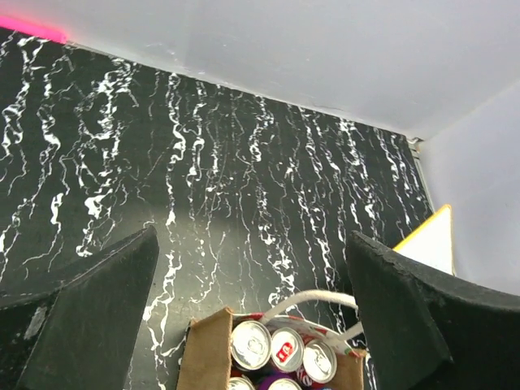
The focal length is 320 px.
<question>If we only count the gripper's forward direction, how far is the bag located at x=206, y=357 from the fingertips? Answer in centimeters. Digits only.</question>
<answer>2.1</answer>
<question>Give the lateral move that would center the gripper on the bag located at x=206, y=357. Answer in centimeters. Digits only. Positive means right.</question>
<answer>-5.9</answer>
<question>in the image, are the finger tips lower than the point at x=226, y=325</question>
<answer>no</answer>
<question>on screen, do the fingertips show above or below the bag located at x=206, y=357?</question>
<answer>above</answer>
